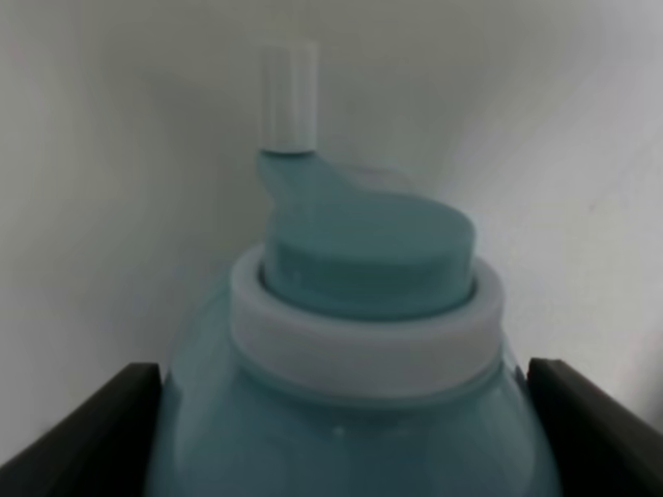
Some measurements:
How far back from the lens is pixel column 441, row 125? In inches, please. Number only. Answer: 6.1
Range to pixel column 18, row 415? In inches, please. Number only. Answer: 8.5
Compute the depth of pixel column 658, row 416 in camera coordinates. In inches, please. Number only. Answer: 6.7
